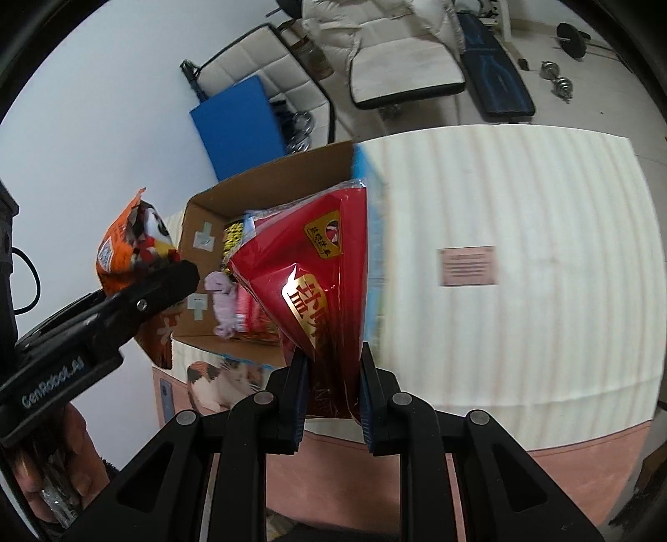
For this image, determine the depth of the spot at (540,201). About 23.8 centimetres
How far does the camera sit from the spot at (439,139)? About 30.8 centimetres
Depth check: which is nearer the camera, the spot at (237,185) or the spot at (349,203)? The spot at (349,203)
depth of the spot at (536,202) About 24.1 centimetres
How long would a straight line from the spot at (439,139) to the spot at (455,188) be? About 8.6 centimetres
